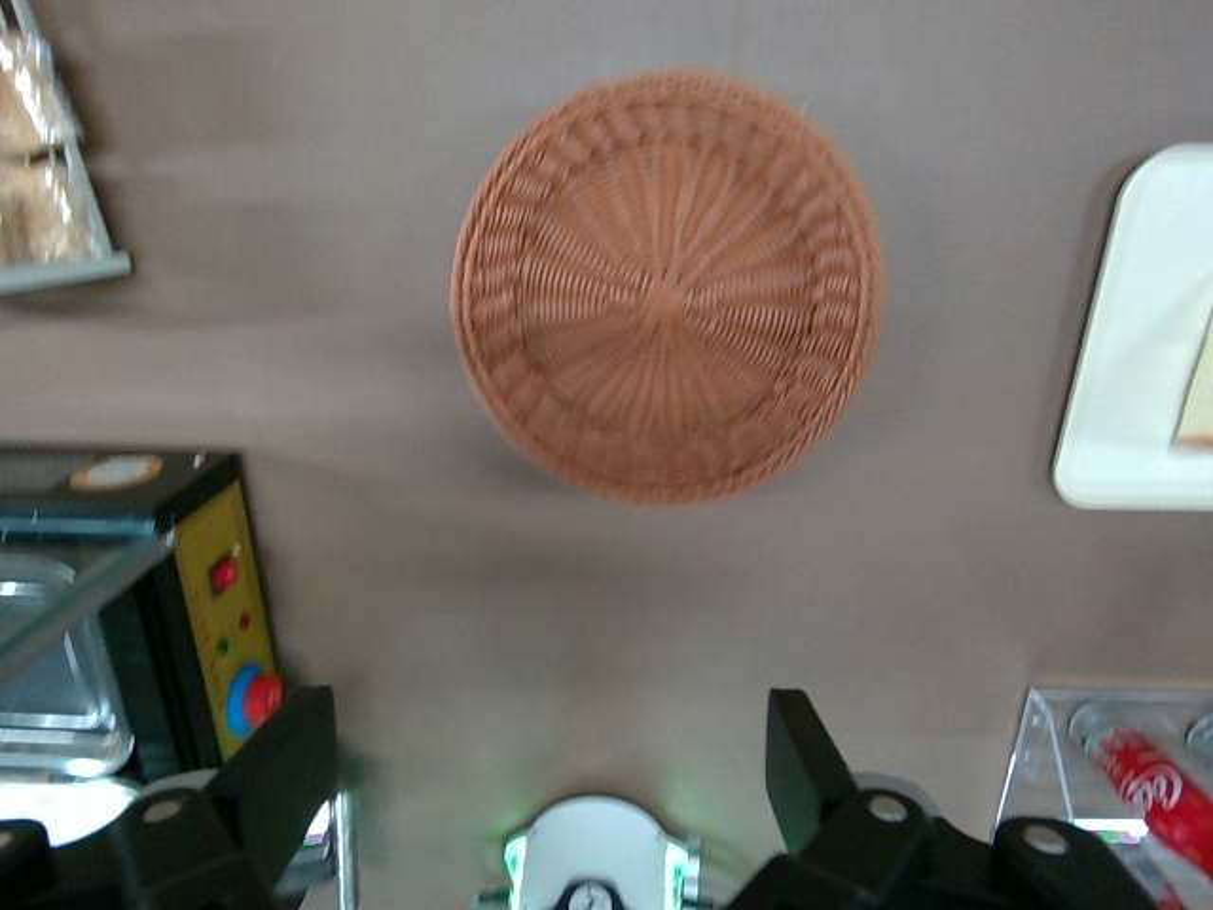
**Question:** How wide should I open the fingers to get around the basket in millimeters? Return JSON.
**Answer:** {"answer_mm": 290}

